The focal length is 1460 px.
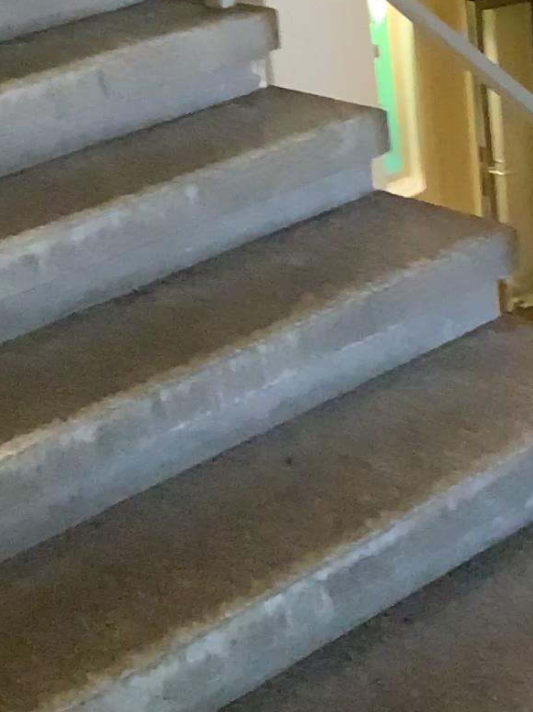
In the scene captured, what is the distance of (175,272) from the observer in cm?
244

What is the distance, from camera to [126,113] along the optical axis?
8.53ft

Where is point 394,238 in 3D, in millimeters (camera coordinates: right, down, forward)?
(214, -197, 2470)

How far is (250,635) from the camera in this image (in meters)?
1.92

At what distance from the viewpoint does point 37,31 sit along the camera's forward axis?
2.71m

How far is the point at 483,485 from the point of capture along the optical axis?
2.14 m

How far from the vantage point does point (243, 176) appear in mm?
2443

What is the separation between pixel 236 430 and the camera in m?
2.22

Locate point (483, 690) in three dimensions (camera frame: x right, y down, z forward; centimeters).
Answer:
(27, 41, 194)

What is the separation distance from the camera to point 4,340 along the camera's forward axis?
7.39 feet

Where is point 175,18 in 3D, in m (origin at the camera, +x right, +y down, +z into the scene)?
(-0.17, -0.64, 2.72)

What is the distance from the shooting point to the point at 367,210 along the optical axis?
103 inches
